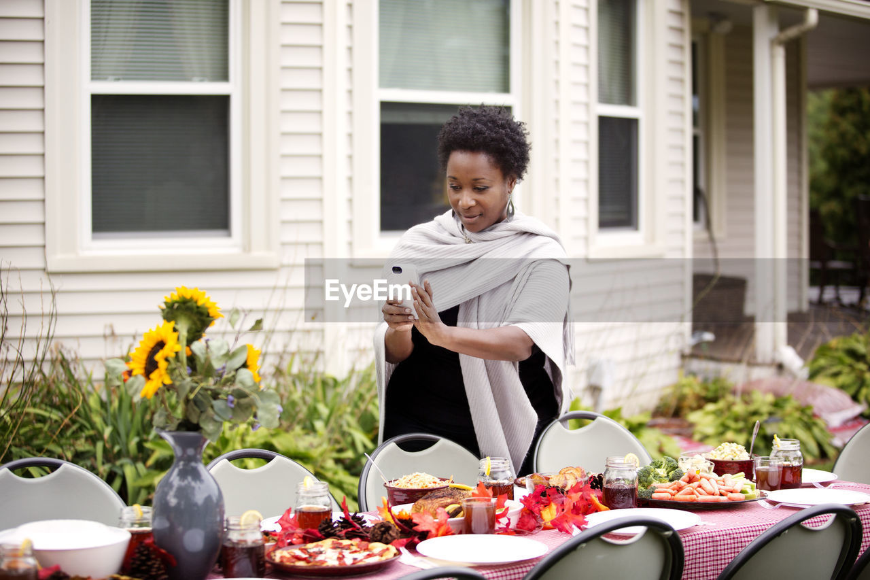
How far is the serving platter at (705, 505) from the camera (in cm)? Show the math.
Endpoints: (638, 502), (754, 501)
Physical span ≈ 34.9 cm
Span in the image = √((754 − 638)² + (502 − 501)²) = 116 px
Focal length ≈ 880 px
Distance from the camera = focal length × physical span / span in the image = 880 × 34.9 / 116 = 264.8 cm
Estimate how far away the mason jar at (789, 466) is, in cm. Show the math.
Endpoints: (785, 439), (789, 488)
Physical span ≈ 16.4 cm
Span in the image = √((789 − 785)² + (488 − 439)²) = 49 px
Distance from the camera = focal length × physical span / span in the image = 880 × 16.4 / 49 = 294.5 cm
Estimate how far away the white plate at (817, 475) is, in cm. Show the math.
Endpoints: (801, 476), (837, 478)
Physical span ≈ 12.7 cm
Span in the image = √((837 − 801)² + (478 − 476)²) = 36 px
Distance from the camera = focal length × physical span / span in the image = 880 × 12.7 / 36 = 310.4 cm
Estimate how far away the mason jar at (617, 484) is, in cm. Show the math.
Endpoints: (620, 456), (619, 508)
Physical span ≈ 15.3 cm
Span in the image = √((620 − 619)² + (508 − 456)²) = 52 px
Distance from the camera = focal length × physical span / span in the image = 880 × 15.3 / 52 = 258.9 cm
